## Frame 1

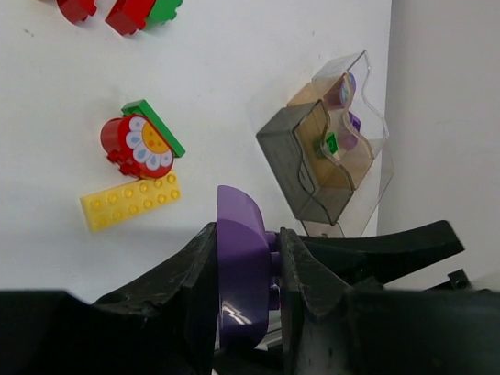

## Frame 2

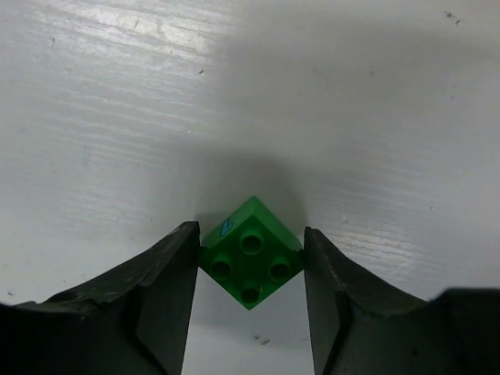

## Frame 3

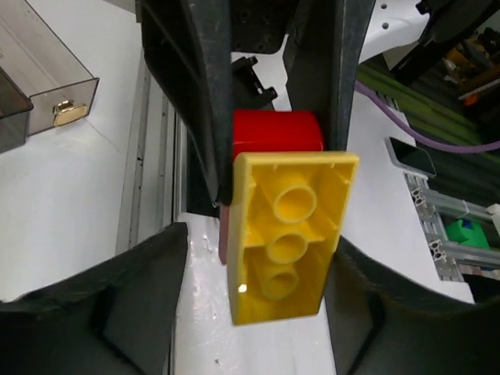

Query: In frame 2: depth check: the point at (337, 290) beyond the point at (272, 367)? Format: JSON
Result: {"result": false}
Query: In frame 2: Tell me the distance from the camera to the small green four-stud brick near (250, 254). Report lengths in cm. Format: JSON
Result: {"result_cm": 13.3}
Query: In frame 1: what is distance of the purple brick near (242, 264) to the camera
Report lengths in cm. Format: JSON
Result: {"result_cm": 13.0}
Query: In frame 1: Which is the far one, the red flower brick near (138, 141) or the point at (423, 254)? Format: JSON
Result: {"result": "red flower brick near (138, 141)"}
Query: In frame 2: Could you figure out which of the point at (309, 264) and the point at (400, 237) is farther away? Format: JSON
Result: {"result": "point at (400, 237)"}
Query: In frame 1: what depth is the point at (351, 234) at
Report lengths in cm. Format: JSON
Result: {"result_cm": 58.2}
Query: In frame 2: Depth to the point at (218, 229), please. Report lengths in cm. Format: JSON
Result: {"result_cm": 15.2}
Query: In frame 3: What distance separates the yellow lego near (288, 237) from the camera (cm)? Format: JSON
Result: {"result_cm": 10.4}
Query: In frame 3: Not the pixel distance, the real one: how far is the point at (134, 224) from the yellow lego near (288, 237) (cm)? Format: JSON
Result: {"result_cm": 34.7}
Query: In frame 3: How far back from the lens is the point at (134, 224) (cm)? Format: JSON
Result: {"result_cm": 41.9}
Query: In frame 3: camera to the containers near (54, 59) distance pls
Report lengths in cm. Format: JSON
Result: {"result_cm": 43.7}
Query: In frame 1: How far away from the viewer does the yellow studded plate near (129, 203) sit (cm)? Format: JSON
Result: {"result_cm": 33.8}
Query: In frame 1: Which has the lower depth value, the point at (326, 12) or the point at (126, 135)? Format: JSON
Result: {"result": "point at (126, 135)"}
